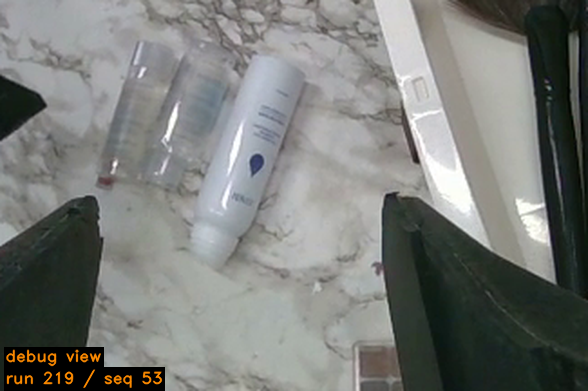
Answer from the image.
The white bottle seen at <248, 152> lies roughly 36 cm from the fingertips.
